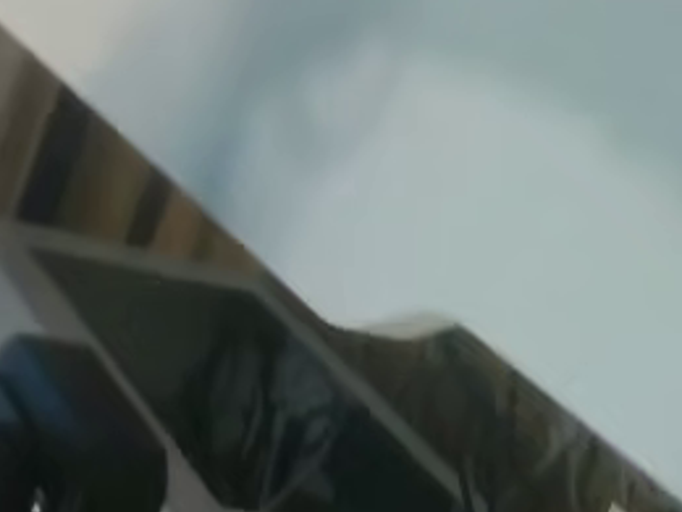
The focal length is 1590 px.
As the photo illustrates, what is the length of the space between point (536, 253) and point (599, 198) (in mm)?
23

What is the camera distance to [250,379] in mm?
1633

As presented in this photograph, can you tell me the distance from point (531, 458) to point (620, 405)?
1133mm

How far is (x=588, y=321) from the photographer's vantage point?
1.204 ft

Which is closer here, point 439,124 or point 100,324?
point 439,124

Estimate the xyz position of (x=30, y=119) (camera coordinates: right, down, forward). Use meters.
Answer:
(-0.356, -0.158, 1.897)

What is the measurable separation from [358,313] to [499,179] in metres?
0.06

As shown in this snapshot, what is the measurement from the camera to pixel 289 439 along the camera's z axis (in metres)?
1.56

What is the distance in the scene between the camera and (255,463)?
150.6cm

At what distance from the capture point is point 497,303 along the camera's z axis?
15.59 inches

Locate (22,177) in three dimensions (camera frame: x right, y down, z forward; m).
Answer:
(-0.368, -0.092, 1.912)

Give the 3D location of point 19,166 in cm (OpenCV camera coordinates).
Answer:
(-37.0, -10.4, 190.9)

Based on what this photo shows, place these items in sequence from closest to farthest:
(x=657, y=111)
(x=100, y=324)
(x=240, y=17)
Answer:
(x=657, y=111)
(x=240, y=17)
(x=100, y=324)

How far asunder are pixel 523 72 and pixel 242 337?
1.31m

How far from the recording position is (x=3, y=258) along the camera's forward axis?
61.56 inches

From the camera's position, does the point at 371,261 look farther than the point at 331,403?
No

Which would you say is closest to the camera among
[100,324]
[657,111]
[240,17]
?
[657,111]

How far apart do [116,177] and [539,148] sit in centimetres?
156.8

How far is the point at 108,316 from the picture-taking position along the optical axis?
1637mm

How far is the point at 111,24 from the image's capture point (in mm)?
608

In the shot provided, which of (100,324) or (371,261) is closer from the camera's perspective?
(371,261)

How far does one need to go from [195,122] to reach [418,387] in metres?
1.09

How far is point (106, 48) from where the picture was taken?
0.61 metres
